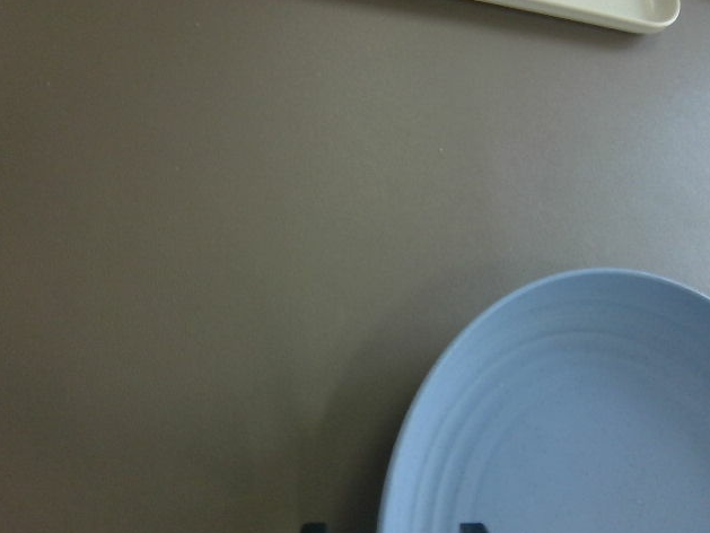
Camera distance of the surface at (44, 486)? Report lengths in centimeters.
approximately 16.6 cm

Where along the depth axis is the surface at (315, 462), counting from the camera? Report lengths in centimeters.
approximately 19.2 cm

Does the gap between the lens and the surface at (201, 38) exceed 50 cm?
no

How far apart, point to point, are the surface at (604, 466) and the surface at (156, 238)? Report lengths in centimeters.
approximately 20.8 cm

